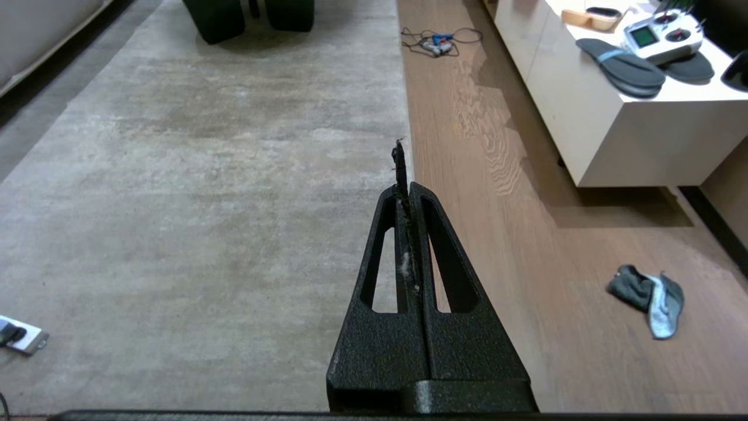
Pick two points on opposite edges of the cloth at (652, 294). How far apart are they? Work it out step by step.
Real span ~ 11.9 cm
Endpoints: (638, 309), (669, 278)
Apparent span = sqrt((669 - 638)**2 + (309 - 278)**2) = 44 px
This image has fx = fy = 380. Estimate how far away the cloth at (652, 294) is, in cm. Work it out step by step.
Distance from the camera = focal length * real span / apparent span = 380 * 11.9 / 44 = 102.8 cm
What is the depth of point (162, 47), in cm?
189.4
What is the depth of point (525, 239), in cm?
113.4
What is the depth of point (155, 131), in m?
1.46
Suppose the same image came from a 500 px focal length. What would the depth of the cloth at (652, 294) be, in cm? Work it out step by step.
Distance from the camera = focal length * real span / apparent span = 500 * 11.9 / 44 = 135.2 cm
